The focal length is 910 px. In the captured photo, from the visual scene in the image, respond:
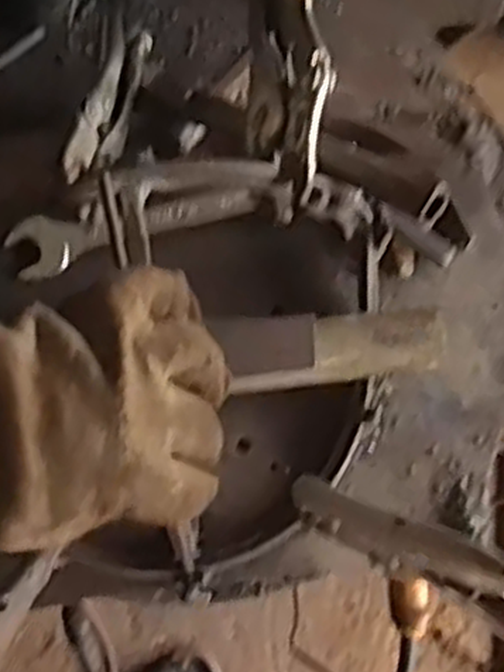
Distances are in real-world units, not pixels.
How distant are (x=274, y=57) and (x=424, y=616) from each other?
49.1 centimetres

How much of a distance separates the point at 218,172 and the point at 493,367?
0.688ft

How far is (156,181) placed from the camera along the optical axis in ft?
1.410

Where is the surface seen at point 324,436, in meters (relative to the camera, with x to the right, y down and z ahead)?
(0.038, 0.054, 0.516)

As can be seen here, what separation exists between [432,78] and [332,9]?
88 millimetres

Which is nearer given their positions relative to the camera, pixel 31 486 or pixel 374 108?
pixel 31 486

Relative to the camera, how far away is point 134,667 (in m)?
1.246

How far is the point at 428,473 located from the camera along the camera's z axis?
518mm

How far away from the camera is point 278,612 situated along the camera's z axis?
1.289 metres

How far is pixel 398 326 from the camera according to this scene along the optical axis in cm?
49.3

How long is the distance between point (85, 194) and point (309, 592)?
3.241 ft

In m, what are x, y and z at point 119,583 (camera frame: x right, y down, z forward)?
(-0.071, 0.130, 0.492)

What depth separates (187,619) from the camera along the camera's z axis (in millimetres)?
1285

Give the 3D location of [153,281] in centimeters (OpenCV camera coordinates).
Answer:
(-4.4, -2.4, 39.8)

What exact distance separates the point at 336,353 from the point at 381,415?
0.053 metres

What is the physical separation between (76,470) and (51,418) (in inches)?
0.87

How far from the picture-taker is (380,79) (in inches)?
22.80

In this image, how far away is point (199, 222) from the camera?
0.538 meters

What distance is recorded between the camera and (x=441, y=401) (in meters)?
0.530
